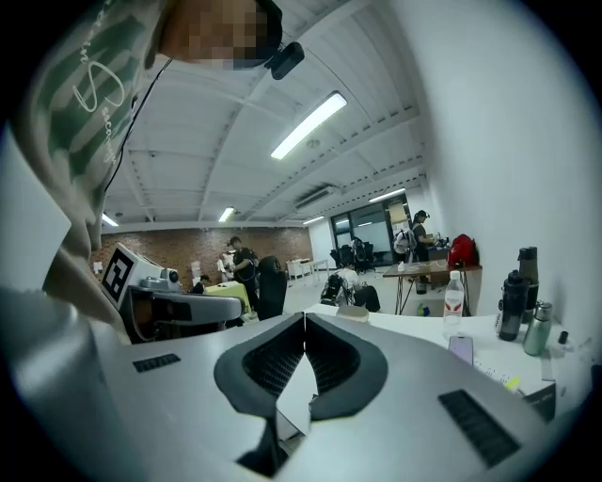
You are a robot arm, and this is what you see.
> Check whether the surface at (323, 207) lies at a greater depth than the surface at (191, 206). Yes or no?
yes
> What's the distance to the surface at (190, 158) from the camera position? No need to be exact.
1.7 m
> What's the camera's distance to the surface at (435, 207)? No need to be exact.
2.8 m
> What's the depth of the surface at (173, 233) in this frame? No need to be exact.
3.3 m
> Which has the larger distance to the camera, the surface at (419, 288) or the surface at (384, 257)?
the surface at (384, 257)
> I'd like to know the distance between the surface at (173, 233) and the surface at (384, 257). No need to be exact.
6.8 m
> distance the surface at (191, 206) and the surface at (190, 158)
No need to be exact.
1.8 m
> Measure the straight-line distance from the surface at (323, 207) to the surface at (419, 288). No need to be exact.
3.6 m
